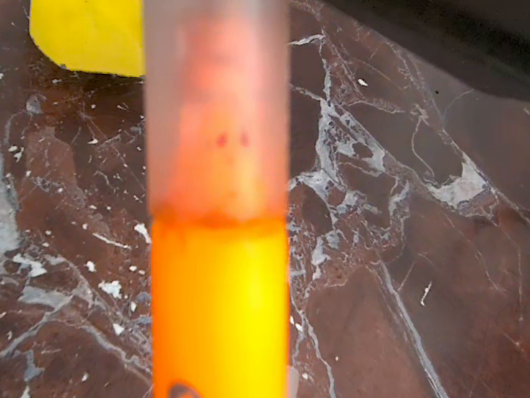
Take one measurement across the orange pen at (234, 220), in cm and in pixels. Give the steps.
Actual size ≈ 1.3 cm
Edge pixels: (152, 223), (284, 219)
Size in pixels = √((284 - 152)² + (223 - 219)²) = 132 px
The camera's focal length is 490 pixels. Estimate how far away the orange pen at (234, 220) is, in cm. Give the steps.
Distance = focal length × actual size / size in pixels = 490 × 1.3 / 132 = 4.8 cm
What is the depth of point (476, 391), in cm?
23.2
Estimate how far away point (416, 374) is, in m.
0.23
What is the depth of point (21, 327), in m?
0.17
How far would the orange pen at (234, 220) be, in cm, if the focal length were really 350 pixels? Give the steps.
Distance = focal length × actual size / size in pixels = 350 × 1.3 / 132 = 3.4 cm
